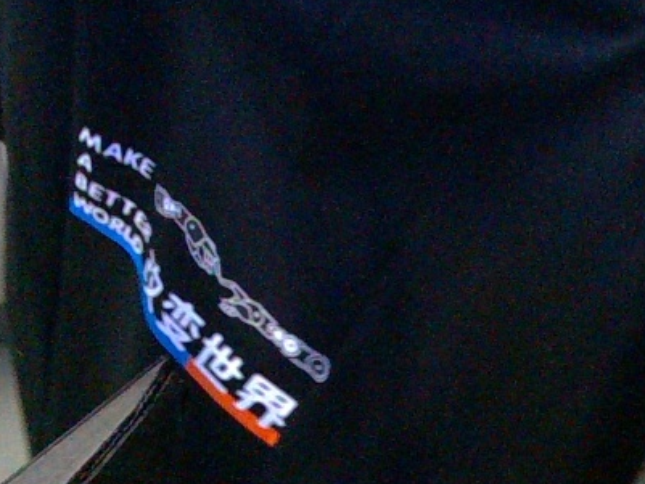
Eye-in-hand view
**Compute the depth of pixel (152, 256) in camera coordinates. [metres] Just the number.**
0.380

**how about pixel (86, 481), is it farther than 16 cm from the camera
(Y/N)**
N

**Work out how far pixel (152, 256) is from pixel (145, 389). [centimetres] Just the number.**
29.9

